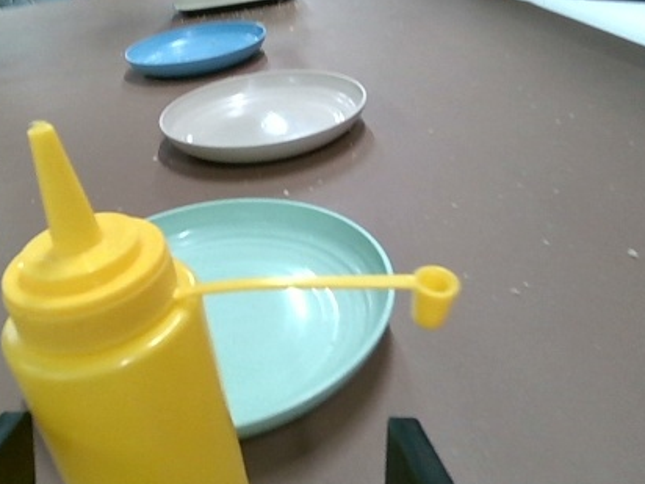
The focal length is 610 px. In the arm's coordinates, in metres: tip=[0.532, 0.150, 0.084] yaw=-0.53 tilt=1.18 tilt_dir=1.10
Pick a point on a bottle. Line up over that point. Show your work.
Bottle: at (129, 397)
Spot straight below the gripper: (216, 430)
Gap right in the picture ~ -0.011 m
Gap up in the picture ~ -0.023 m (as if seen from straight overhead; perspective puts the point's pixel above the landing spot)
Picture right, in the arm's axes = (cos(yaw), sin(yaw)) = (cos(-0.53), sin(-0.53)) = (0.863, -0.506)
Picture up, in the arm's axes = (-sin(yaw), cos(yaw)) = (0.506, 0.863)
Move = gap right * picture right + gap up * picture up = -0.011 * (0.863, -0.506) + (-0.023) * (0.506, 0.863) = (-0.021, -0.014) m
Target = tip + move = (0.532, 0.150) + (-0.021, -0.014) = (0.511, 0.136) m
Length of the move = sqrt((-0.021)**2 + (-0.014)**2) = 0.025 m
Lined up before the move (within 0.02 m)? 0.025 >= 0.02, so no
